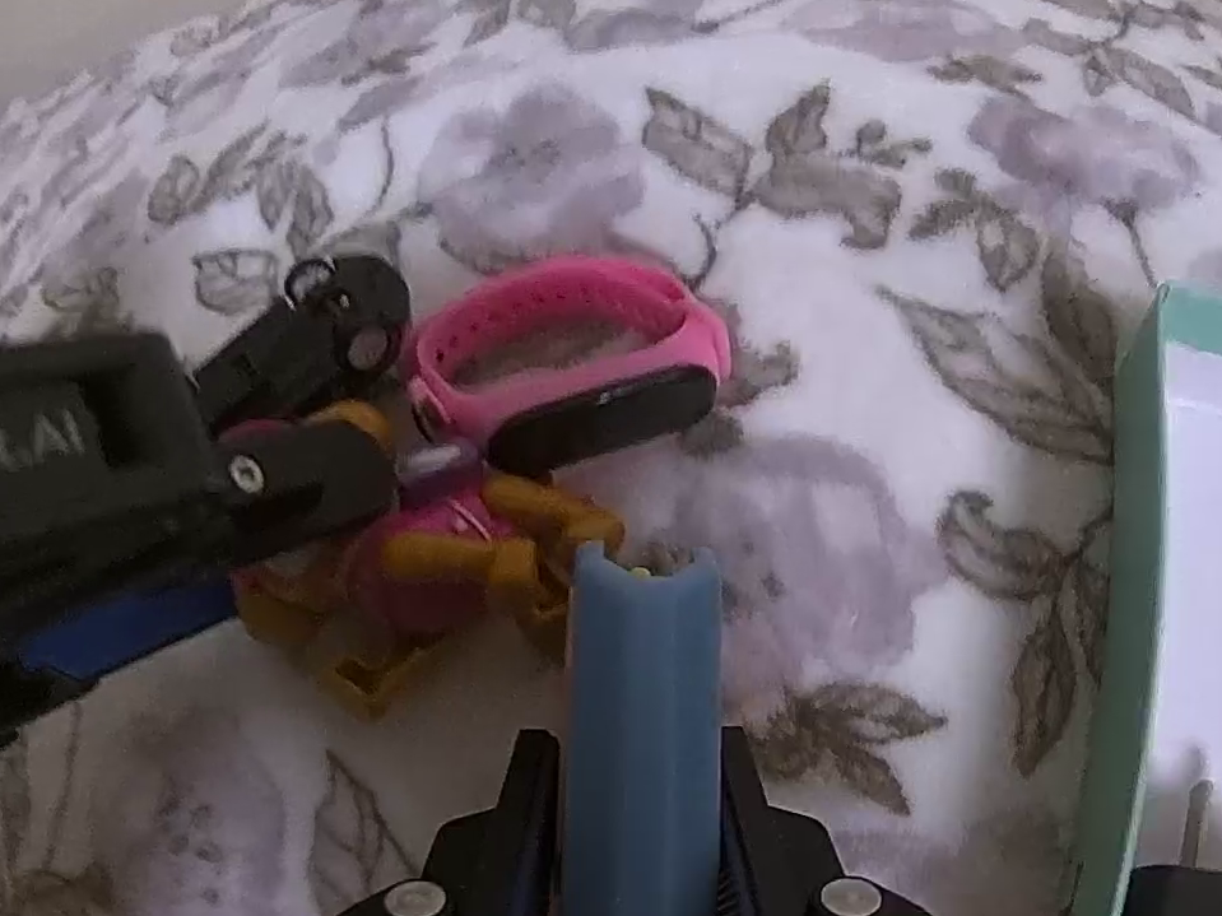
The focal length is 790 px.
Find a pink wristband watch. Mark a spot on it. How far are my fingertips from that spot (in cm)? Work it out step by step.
Where the fingertips would meet: at (626, 763), depth ~ 12.9 cm
Pink wristband watch: at (531, 422), depth ~ 14.0 cm
Forward = object depth - fingertip depth = 14.0 - 12.9 = 1.1 cm
Right of the fingertips ~ -1.7 cm
Down from the fingertips ~ -5.9 cm
Distance = sqrt(forward**2 + right**2 + down**2) = sqrt(1.1**2 + (-1.7)**2 + (-5.9)**2) = 6.2 cm
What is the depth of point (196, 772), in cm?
14.9
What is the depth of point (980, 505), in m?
0.14
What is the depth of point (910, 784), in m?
0.12
